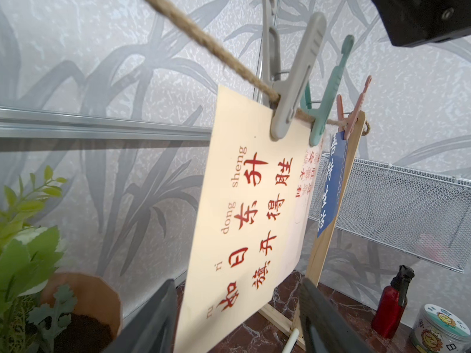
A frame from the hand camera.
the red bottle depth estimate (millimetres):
475
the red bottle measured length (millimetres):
180
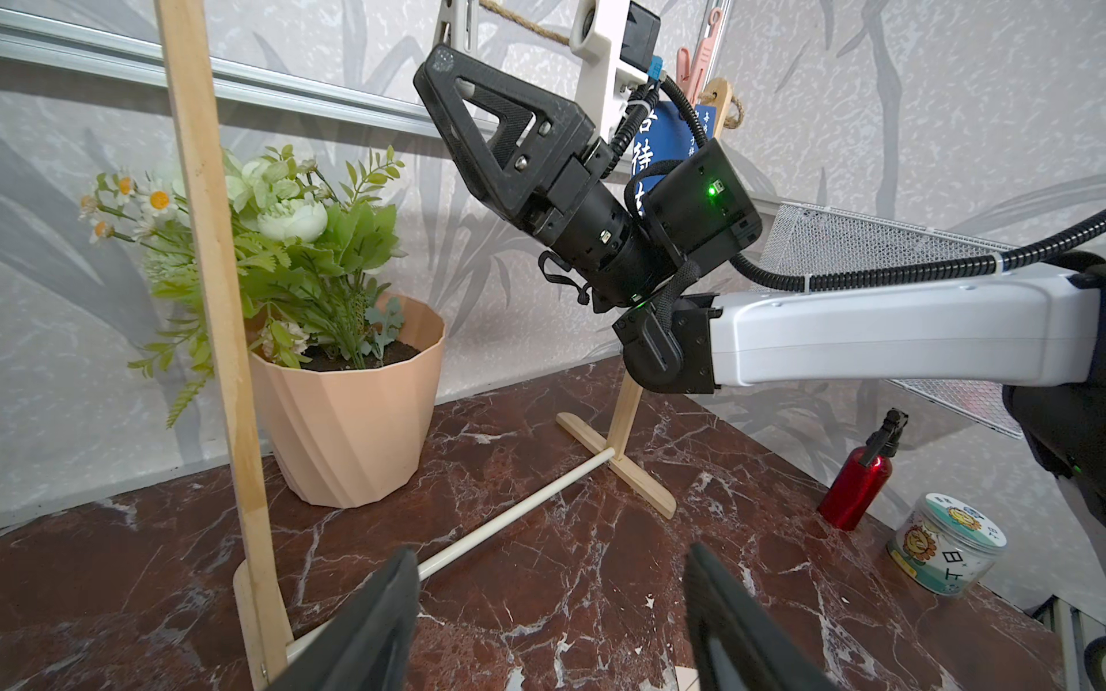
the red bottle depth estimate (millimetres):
522
